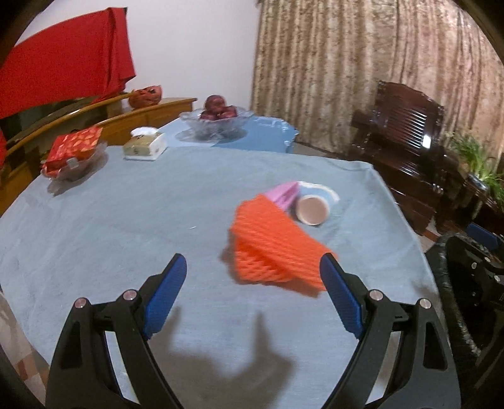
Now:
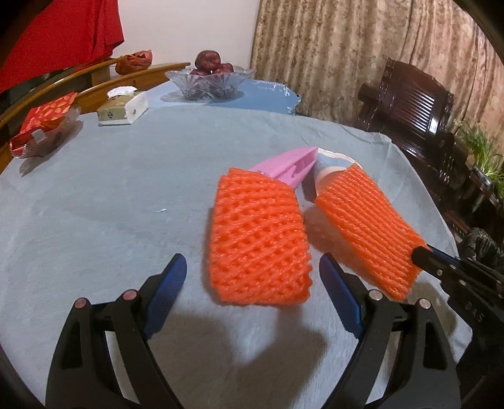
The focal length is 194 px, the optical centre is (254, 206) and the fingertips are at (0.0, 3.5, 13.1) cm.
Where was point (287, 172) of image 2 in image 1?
[279, 200]
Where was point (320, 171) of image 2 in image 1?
[299, 199]
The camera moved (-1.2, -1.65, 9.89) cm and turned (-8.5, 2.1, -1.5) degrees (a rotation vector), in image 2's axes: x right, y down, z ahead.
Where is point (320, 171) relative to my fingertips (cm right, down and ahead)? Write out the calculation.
Same point in image 1: (299, 199)
Lens distortion: too large to triangulate
Estimated depth: about 19.9 cm
Right of the camera: about 7.2 cm
Down from the camera: about -3.7 cm
From the fingertips = (right, down, depth) - fingertips = (7.2, -3.7, 19.9) - (0.0, 3.5, 13.1) = (7.2, -7.2, 6.8) cm
Is that point where the fingertips would close? no
